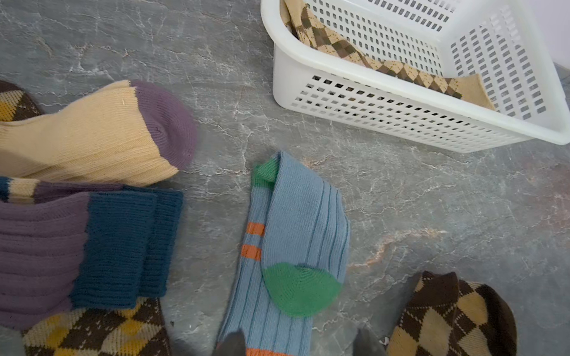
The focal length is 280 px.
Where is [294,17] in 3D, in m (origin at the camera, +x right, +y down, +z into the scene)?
(0.010, -0.153, 0.290)

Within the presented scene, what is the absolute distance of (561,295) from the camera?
0.346m

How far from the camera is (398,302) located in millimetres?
266

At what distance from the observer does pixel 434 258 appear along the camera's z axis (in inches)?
11.78

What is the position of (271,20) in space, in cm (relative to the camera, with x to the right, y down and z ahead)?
(-0.9, -10.0, 19.5)

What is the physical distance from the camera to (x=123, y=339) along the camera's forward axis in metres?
0.175

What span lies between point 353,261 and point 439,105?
150 millimetres

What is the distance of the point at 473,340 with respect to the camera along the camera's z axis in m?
0.273

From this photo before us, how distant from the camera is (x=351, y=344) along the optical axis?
0.776ft

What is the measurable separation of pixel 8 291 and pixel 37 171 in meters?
0.074

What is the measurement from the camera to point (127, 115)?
221mm

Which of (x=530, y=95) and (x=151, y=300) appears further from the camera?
(x=530, y=95)

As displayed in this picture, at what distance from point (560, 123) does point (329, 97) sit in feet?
0.850

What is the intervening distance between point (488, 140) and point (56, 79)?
426 mm

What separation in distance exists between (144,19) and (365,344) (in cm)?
32.7

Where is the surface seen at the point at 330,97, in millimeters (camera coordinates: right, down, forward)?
(42, -69, 258)

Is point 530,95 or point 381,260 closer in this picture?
point 381,260

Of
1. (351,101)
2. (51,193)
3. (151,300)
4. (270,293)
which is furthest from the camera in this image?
(351,101)

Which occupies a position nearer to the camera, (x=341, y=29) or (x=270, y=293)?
(x=270, y=293)

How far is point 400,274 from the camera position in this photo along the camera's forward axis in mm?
278

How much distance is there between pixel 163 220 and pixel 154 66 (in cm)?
15.0

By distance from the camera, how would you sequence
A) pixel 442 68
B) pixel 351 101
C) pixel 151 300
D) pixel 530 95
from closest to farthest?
pixel 151 300, pixel 351 101, pixel 530 95, pixel 442 68

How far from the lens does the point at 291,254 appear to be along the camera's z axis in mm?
235
